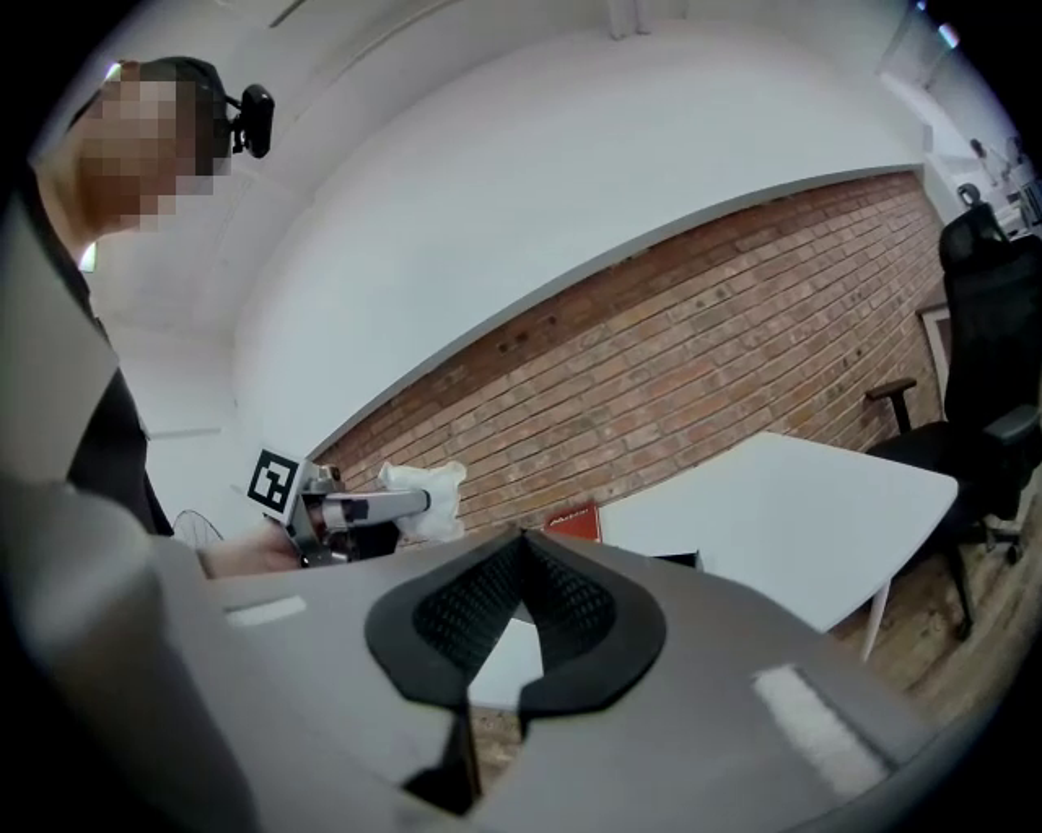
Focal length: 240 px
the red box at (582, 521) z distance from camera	653 mm
